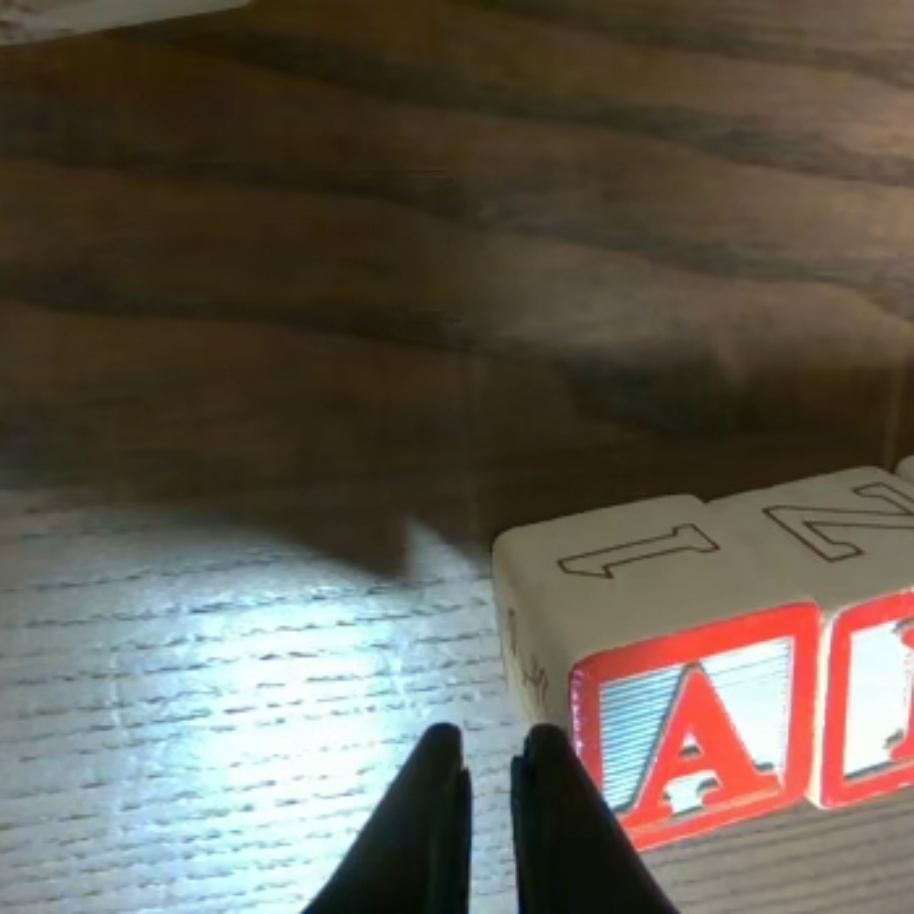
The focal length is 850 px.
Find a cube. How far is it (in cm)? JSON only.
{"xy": [656, 642], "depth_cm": 8.9}
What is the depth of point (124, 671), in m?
0.11
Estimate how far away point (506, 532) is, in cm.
11.2
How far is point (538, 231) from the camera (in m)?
0.10
